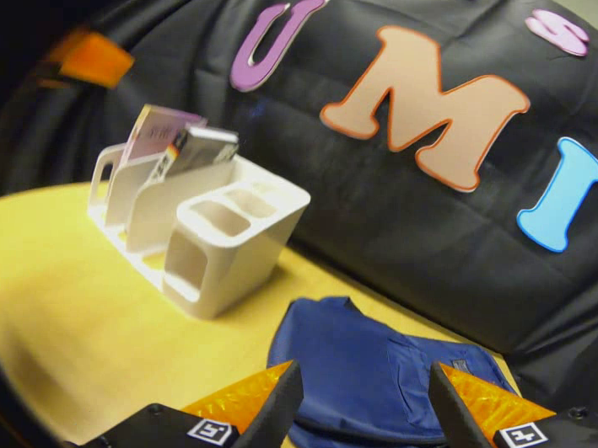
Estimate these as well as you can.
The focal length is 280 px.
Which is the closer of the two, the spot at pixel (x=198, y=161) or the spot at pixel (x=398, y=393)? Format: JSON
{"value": "spot at pixel (x=398, y=393)"}
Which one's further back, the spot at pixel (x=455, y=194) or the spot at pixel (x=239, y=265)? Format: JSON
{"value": "spot at pixel (x=455, y=194)"}
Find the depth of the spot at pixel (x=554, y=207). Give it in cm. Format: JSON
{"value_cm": 38.1}
